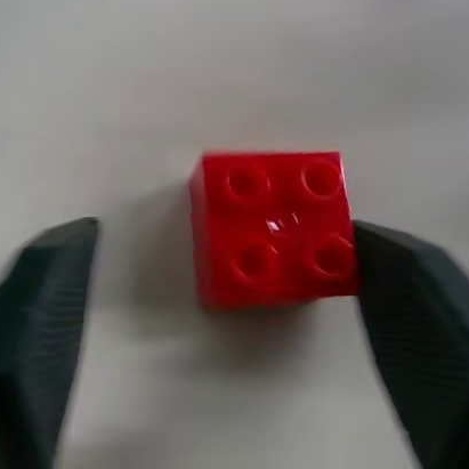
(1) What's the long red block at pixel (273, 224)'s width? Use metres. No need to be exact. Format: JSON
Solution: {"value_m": 0.03}
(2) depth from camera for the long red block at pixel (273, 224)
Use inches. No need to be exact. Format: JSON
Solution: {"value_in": 4}
